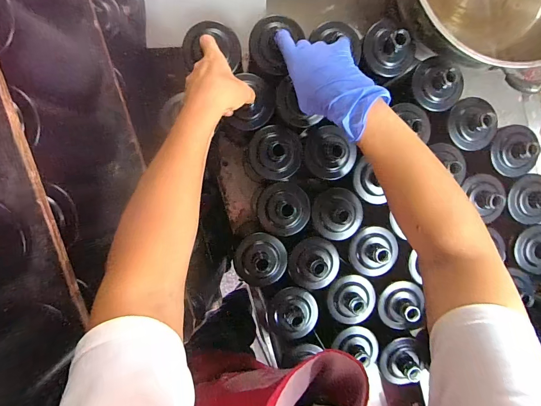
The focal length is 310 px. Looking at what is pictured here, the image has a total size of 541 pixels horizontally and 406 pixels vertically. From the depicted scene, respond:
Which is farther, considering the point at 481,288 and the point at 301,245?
the point at 301,245

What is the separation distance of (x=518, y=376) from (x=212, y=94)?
346 mm

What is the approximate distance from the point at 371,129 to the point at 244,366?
1.938 ft

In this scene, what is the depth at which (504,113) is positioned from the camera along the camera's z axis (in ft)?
2.125

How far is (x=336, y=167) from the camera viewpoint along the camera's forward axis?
1.528 feet

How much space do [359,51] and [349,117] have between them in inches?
7.69

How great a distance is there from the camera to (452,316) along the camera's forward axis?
262 mm

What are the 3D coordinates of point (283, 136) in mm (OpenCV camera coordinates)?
(20, -97, 454)

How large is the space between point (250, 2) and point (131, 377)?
609mm

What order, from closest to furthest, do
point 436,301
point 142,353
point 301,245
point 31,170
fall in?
point 142,353 → point 31,170 → point 436,301 → point 301,245

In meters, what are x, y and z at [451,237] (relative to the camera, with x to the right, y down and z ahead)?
(0.167, 0.032, 0.287)

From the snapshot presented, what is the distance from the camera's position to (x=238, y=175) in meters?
0.601

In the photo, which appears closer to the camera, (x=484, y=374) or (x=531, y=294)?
(x=484, y=374)

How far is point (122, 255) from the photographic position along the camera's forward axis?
258mm

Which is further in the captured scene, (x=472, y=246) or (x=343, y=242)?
(x=343, y=242)

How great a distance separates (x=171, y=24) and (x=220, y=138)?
0.711ft

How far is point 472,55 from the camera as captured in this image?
0.428m

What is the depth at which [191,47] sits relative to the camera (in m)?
0.424

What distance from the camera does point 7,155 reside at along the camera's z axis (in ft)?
0.867

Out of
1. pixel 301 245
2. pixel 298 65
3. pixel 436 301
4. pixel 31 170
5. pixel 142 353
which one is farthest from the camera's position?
pixel 301 245

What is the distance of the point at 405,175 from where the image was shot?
0.297 m

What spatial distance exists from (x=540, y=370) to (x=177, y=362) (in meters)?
0.273

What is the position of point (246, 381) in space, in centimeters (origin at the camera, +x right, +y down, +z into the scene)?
(-2.9, 21.5, 37.4)
